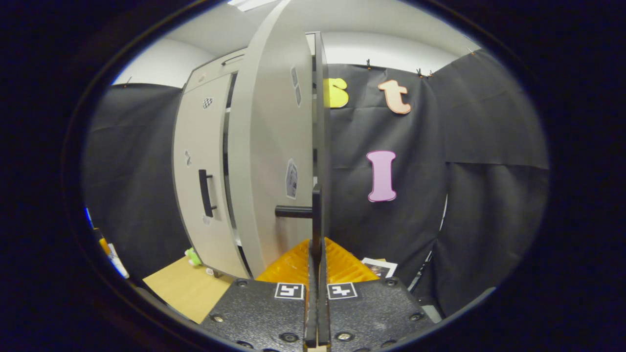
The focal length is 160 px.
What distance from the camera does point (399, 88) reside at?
710 mm

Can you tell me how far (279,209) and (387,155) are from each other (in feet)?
2.64

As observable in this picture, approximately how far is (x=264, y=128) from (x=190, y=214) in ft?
1.77

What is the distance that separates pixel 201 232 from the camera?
0.41 meters

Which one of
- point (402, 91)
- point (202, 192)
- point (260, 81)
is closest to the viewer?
point (260, 81)

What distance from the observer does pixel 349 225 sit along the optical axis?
852mm

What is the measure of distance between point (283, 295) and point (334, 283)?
2.9 centimetres

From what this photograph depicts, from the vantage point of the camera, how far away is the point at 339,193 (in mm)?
841

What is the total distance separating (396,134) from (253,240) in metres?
0.89

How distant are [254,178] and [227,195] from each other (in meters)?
0.36

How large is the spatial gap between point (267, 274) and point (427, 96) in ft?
3.85

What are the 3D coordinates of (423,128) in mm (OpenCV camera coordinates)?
(639, -343, 716)

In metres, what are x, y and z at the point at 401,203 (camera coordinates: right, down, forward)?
(0.498, 0.155, 0.796)

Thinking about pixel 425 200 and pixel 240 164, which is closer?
pixel 240 164

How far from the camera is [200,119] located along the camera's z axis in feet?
1.13

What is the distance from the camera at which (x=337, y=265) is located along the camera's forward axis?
8.9 centimetres

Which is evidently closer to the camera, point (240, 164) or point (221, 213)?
point (240, 164)

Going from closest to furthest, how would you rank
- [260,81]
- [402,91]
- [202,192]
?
[260,81]
[202,192]
[402,91]

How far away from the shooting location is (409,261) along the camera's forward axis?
846mm

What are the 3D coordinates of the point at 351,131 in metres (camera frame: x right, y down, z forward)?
(0.204, -0.296, 0.800)

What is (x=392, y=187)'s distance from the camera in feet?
2.61

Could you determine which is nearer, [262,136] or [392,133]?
[262,136]

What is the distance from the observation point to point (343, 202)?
843mm
